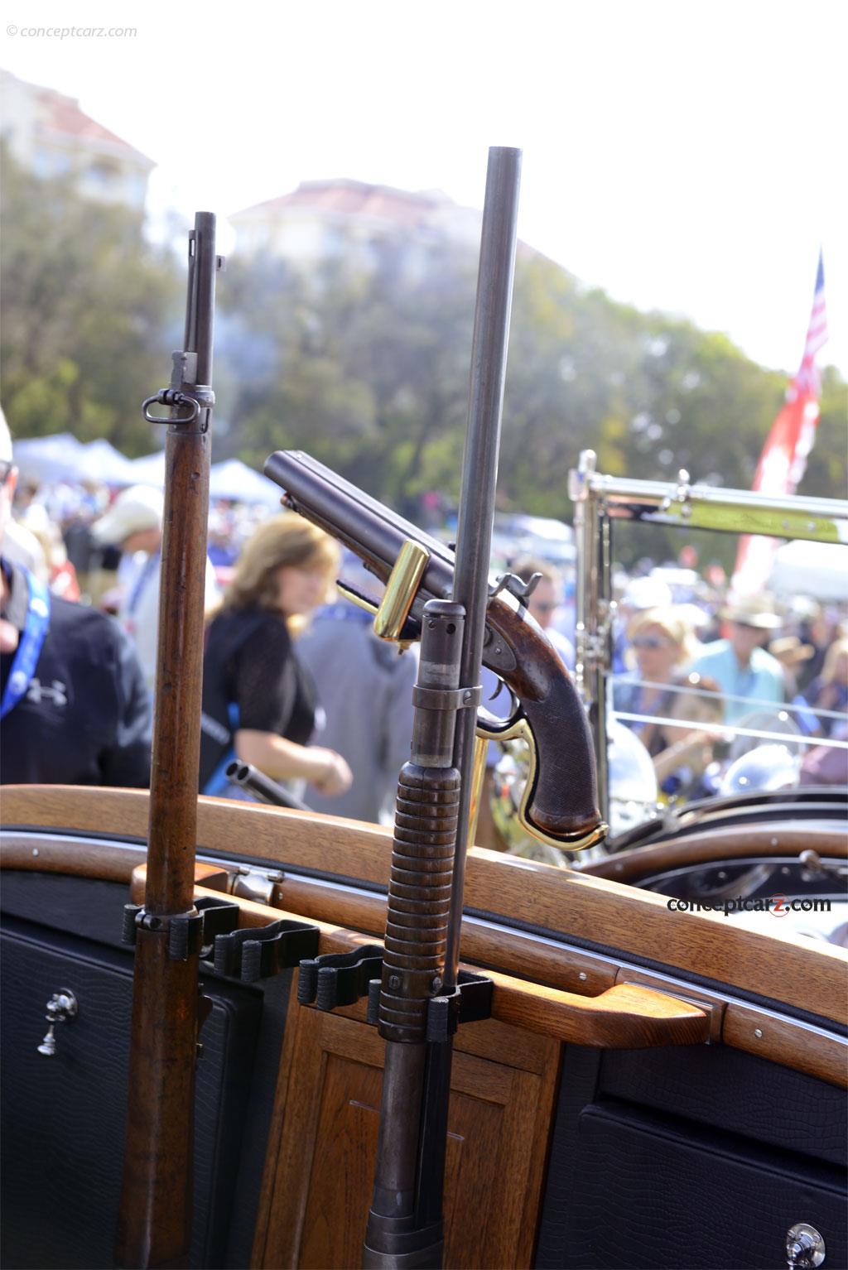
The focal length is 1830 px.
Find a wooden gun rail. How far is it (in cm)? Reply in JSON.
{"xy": [532, 1003], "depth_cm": 119.1}
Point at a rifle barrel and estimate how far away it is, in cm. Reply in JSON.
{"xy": [483, 477], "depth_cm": 114.0}
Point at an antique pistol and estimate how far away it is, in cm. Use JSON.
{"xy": [502, 651], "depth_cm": 130.5}
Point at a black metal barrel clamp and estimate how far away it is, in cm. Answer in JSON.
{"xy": [228, 939], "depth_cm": 122.1}
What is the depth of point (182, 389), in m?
1.26
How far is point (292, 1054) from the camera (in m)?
1.34
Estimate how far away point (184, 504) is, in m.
1.26
